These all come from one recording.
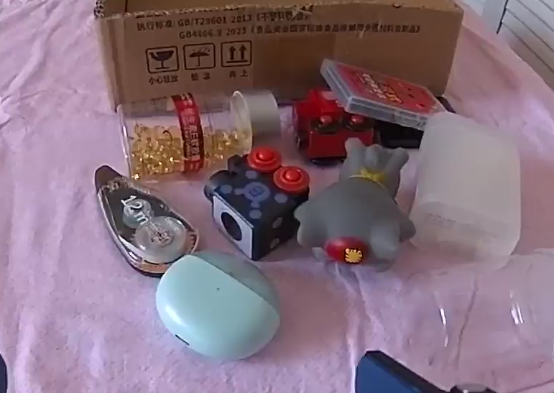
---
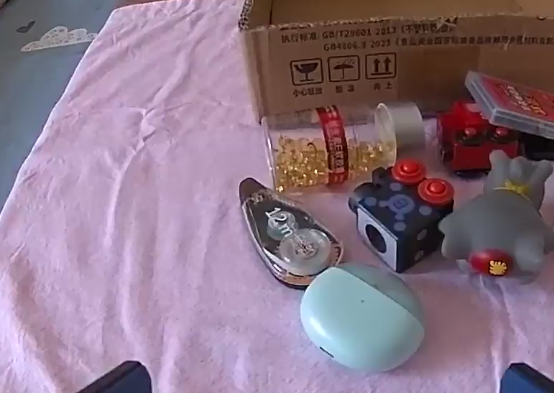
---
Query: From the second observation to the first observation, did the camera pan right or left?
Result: right
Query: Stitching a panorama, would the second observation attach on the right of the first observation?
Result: no
